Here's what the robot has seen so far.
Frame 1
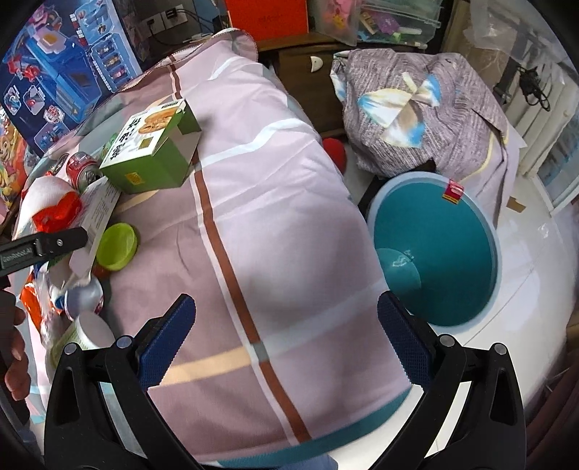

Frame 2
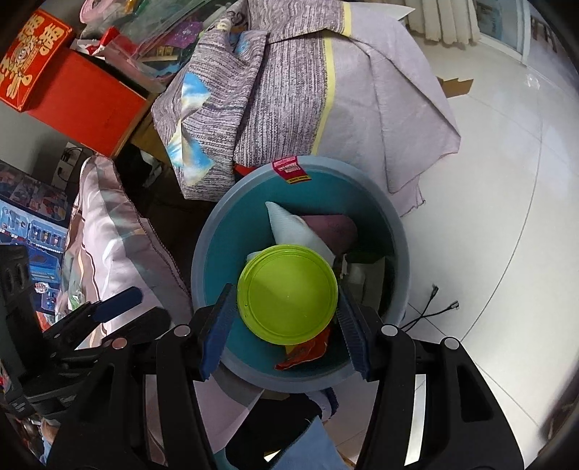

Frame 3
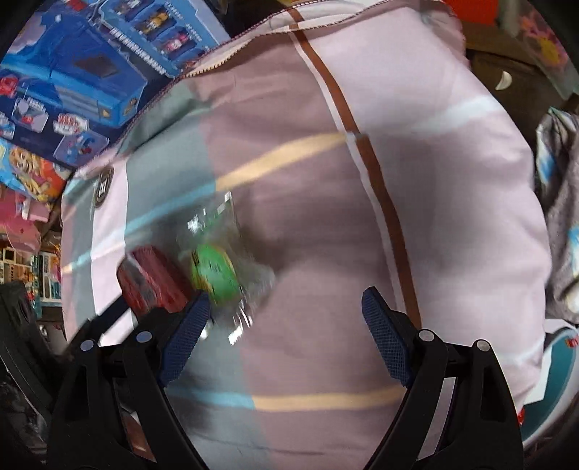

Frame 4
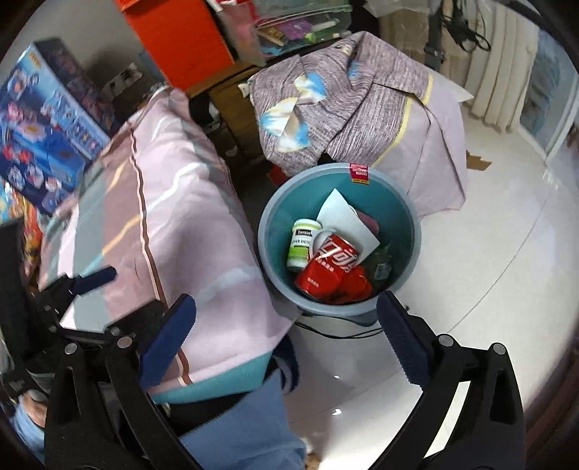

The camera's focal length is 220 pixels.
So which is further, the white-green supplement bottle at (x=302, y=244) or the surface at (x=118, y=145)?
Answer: the surface at (x=118, y=145)
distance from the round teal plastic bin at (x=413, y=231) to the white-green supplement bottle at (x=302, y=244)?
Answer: 0.180 meters
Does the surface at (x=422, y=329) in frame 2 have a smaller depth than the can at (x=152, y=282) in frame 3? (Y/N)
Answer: N
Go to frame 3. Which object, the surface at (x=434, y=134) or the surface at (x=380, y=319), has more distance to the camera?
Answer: the surface at (x=434, y=134)
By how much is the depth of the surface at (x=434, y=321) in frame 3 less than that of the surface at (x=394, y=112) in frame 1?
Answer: 0.164 meters
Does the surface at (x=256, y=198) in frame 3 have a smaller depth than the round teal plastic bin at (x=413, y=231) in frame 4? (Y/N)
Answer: Y
